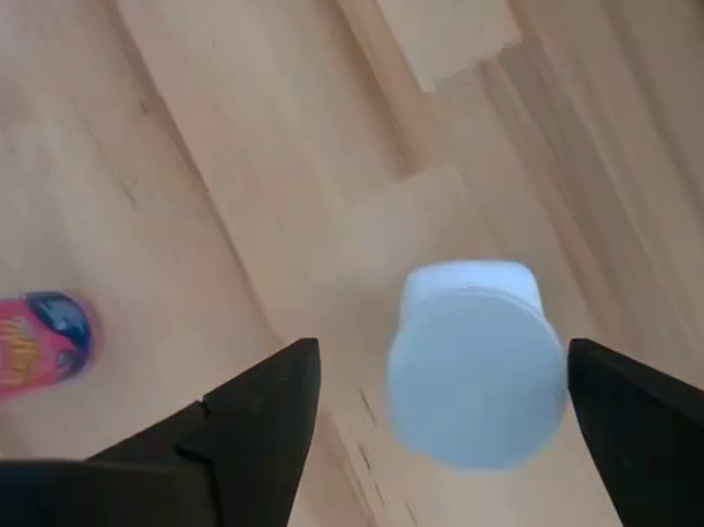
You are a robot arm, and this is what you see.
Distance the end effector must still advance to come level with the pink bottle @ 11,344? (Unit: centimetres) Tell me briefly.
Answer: 4.8 centimeters or so.
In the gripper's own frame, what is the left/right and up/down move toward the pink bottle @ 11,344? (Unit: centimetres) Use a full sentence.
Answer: It's 14.3 centimeters to the left and 2.4 centimeters down in the gripper's frame.
